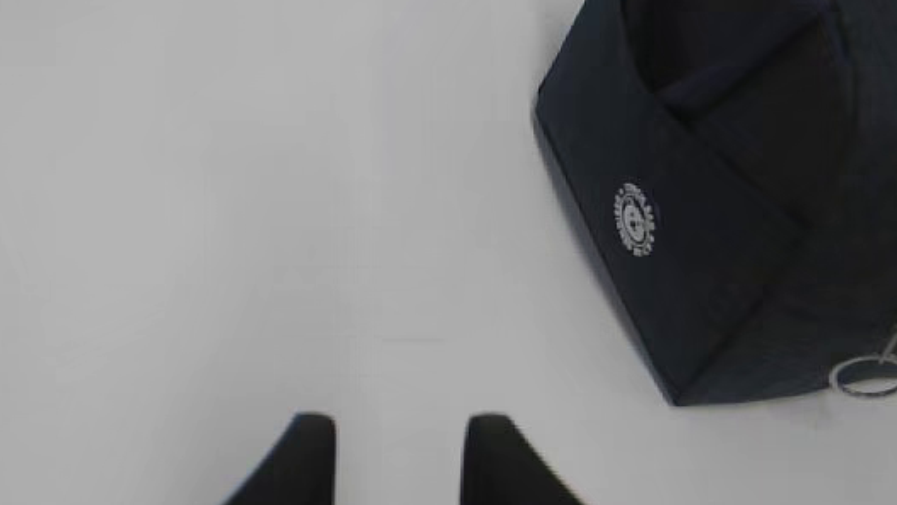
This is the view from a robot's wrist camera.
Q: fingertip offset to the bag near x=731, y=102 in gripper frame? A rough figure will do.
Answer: 0.13 m right, 0.01 m up, 0.22 m forward.
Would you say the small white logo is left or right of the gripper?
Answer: Right.
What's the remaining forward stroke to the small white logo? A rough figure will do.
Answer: 0.26 m.
